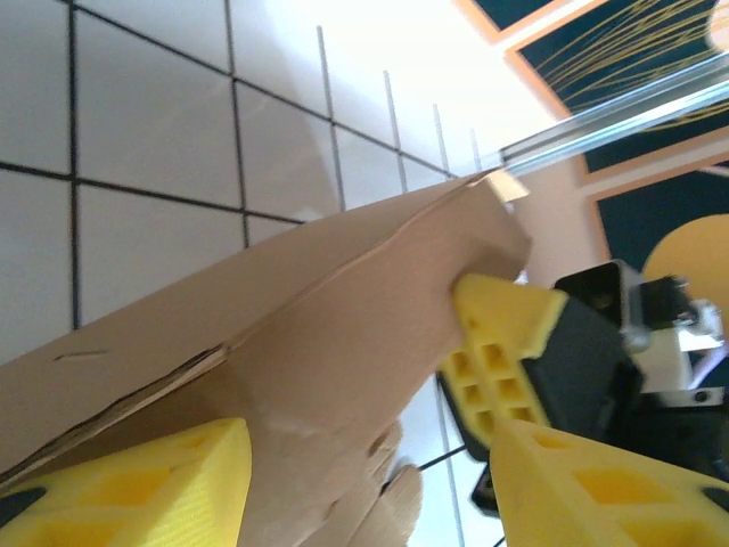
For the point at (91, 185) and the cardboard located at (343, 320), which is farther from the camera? point at (91, 185)
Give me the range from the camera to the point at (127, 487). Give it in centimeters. 7.2
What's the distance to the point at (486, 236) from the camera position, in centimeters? 19.9
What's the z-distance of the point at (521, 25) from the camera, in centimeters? 44.7
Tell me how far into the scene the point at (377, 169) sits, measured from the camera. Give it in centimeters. 42.9
